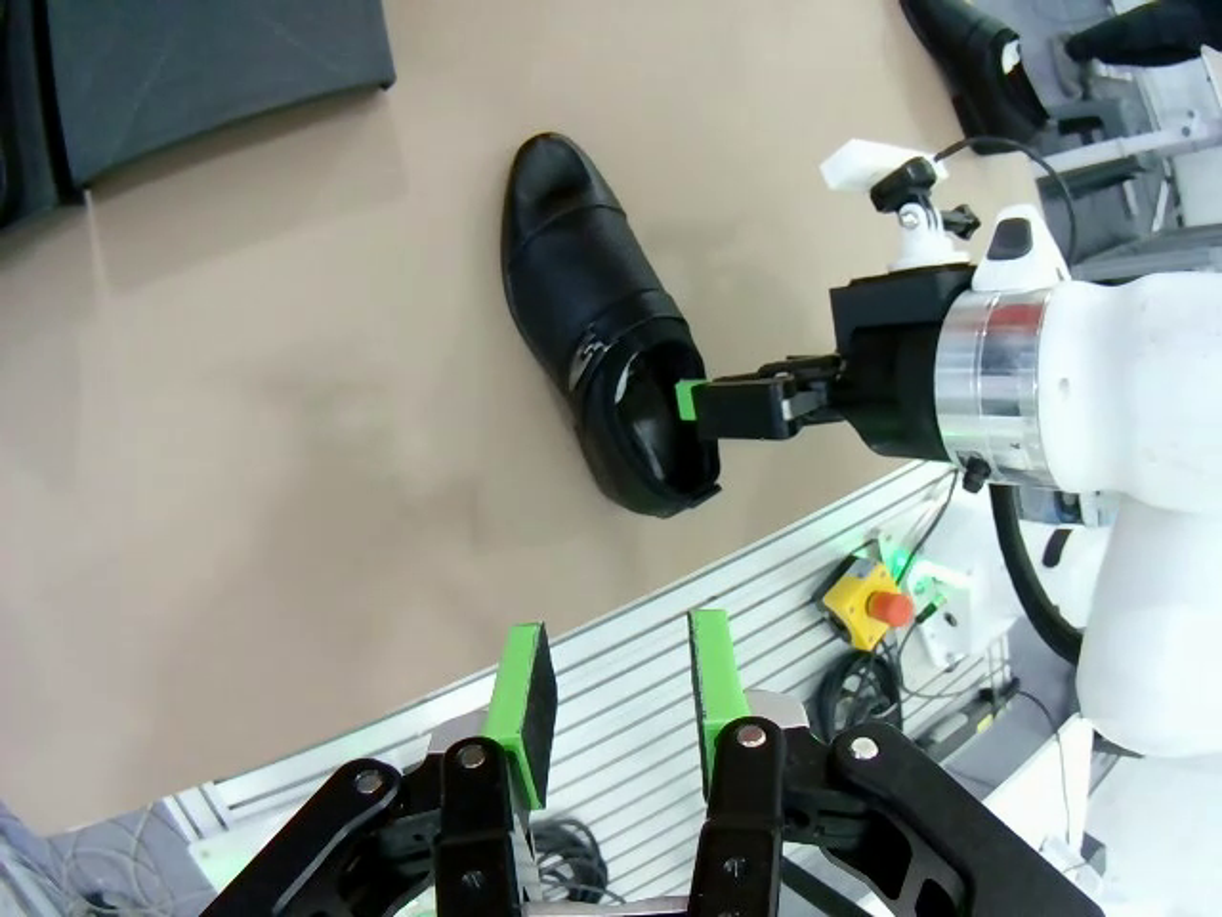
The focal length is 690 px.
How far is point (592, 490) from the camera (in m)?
0.50
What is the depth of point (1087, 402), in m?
0.21
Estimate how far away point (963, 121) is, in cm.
63.8
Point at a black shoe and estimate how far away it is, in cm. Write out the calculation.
Location: (596, 316)
Opposite edges: (539, 360), (666, 295)
Span in the image = sqrt((666 - 539)^2 + (360 - 295)^2) = 143 px
Physical span: about 9.6 cm
Distance = focal length * physical span / span in the image = 690 * 9.6 / 143 = 46.3 cm
